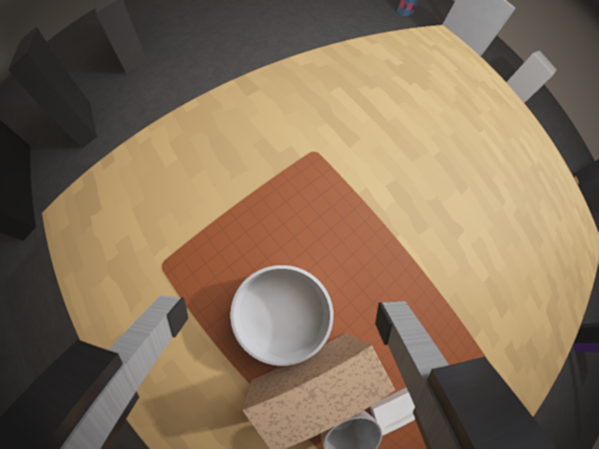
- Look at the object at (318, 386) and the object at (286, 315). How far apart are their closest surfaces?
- 0.6 cm
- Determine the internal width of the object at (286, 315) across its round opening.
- 10.4 cm
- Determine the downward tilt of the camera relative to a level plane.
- 73°
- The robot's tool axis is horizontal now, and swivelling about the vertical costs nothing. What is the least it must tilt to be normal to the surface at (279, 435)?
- 90°
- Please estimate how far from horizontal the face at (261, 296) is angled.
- 0°
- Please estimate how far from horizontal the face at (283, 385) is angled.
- 90°
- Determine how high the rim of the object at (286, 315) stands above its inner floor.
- 4.1 cm
